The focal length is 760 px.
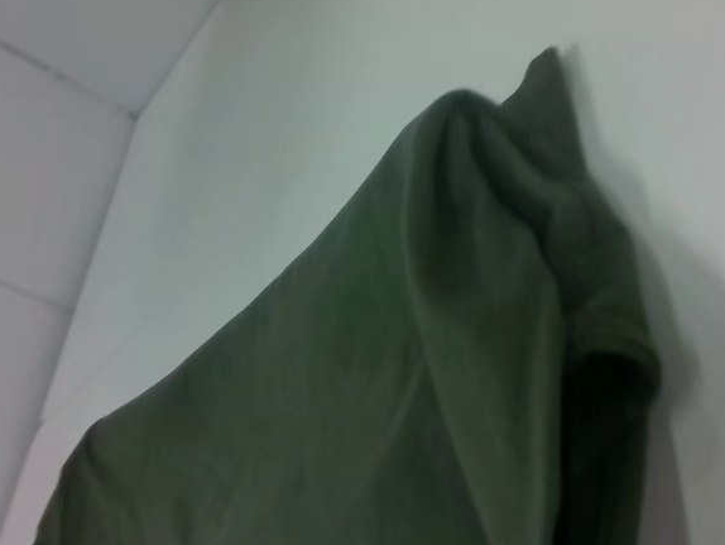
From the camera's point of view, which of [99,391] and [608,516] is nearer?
[608,516]

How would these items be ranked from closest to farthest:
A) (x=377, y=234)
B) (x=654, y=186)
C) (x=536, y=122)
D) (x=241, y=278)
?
(x=654, y=186)
(x=536, y=122)
(x=377, y=234)
(x=241, y=278)

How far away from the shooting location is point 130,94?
1.280m

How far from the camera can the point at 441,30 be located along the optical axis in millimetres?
467

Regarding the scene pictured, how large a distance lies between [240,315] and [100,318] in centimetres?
48.2

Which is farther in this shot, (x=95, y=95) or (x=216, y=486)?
(x=95, y=95)

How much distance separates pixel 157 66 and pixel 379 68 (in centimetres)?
80.9

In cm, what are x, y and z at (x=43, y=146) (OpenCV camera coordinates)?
(-49.8, -19.8, 120.2)

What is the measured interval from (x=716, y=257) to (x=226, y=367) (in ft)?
1.087

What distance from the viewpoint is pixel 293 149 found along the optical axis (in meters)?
0.598

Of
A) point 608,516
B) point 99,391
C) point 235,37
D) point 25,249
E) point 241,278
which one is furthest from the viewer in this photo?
point 25,249

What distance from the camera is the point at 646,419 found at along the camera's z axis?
0.771 feet

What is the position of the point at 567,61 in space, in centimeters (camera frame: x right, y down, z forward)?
(9.1, -9.4, 34.3)

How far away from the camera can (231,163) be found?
0.731 m

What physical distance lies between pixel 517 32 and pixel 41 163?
98.4 cm

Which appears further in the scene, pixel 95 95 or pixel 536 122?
pixel 95 95

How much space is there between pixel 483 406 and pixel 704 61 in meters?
0.146

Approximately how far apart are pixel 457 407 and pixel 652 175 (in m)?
0.108

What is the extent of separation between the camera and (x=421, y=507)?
0.281m

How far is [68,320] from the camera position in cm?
110.9

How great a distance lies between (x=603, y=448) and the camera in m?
0.237

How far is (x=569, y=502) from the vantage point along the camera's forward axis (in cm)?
23.3

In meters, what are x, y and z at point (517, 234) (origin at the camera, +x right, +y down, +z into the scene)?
(0.059, -0.014, 0.293)
